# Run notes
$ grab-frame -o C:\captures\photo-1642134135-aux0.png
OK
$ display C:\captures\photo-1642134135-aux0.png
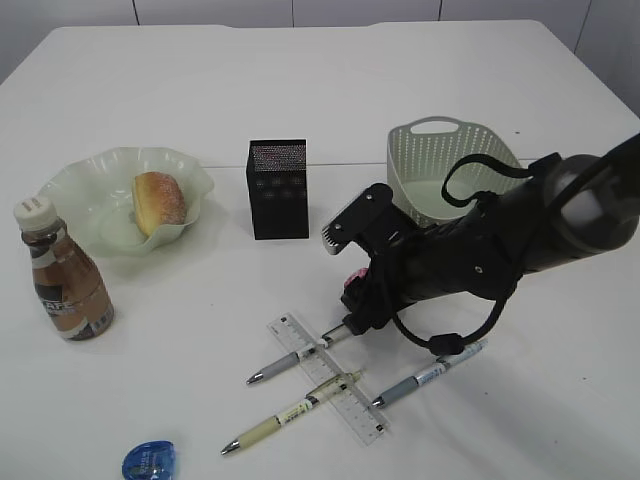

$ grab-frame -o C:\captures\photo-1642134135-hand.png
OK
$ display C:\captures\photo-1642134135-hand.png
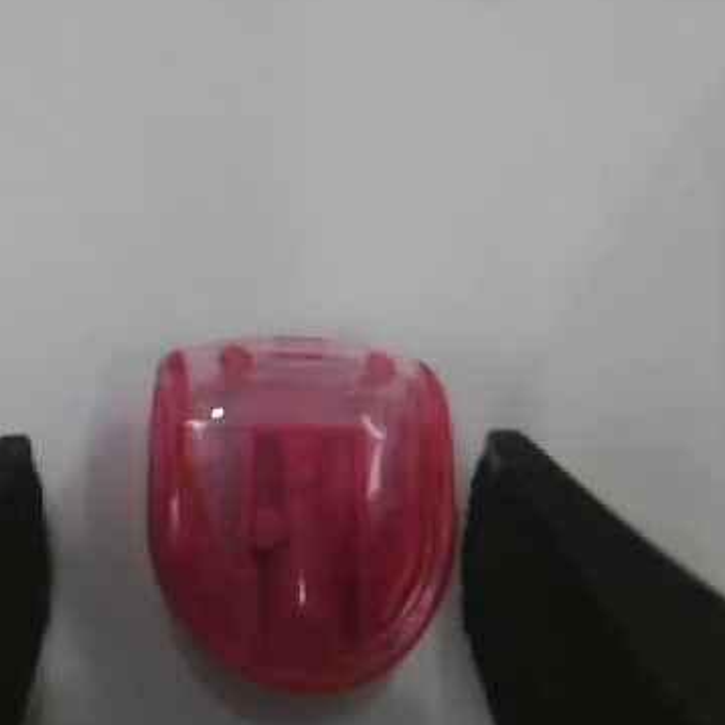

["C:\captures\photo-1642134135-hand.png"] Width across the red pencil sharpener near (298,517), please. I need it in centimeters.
About 3.7 cm.
